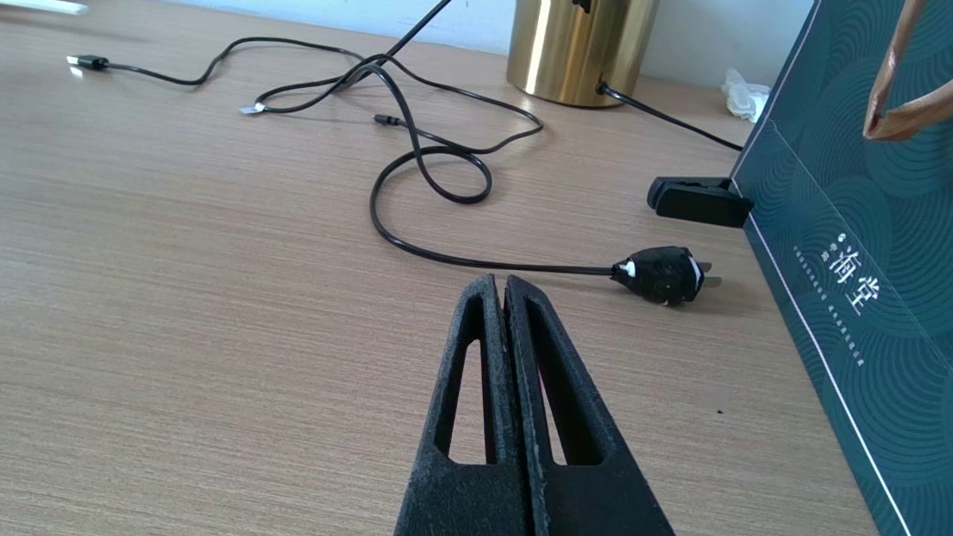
[request] how wide is the plug located at (661, 273), more than 2 in?
[reply] No
[request] Please tell me the depth of the plug located at (661, 273) as seen from the camera. Tell me briefly.
[reply] 12.1 in from the camera.
[request] Next: overall length of the plug located at (661, 273). Tell me briefly.
[reply] About 2.0 in.
